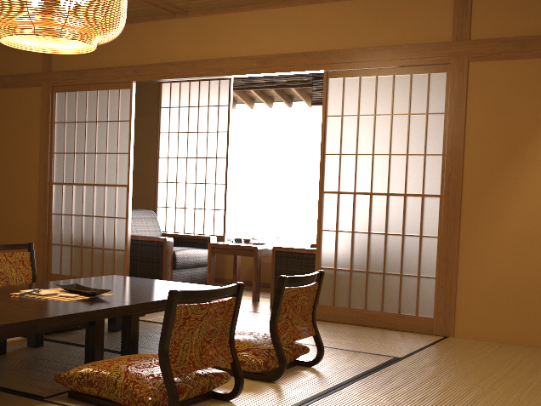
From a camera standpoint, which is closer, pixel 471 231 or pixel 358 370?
pixel 358 370

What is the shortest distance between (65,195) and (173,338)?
8345 mm

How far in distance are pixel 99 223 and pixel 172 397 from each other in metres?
7.27

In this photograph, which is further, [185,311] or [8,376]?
[8,376]

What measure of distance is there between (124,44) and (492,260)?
12.3 ft

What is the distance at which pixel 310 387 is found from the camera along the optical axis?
3.71m

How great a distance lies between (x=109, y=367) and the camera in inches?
128

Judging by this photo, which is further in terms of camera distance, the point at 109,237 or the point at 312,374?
the point at 109,237

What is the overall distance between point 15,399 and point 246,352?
3.83 ft

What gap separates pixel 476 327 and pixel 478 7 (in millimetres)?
2223

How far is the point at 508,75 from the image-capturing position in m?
5.23

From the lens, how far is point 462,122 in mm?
5361

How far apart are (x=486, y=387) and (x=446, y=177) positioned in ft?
6.23

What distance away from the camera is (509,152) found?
17.1 feet

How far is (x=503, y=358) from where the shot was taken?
4672 millimetres

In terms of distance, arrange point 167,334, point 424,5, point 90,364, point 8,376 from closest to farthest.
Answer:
point 167,334 < point 90,364 < point 8,376 < point 424,5

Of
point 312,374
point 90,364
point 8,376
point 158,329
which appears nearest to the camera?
point 90,364

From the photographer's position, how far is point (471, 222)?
210 inches

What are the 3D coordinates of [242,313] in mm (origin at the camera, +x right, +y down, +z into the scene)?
(-230, 891, 6032)

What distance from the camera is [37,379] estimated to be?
3621mm

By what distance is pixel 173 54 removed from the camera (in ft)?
21.6

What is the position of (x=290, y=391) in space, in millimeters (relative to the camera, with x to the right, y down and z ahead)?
(97, 913, 3632)

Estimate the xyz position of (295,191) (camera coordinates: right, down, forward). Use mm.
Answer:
(485, -211, 14725)
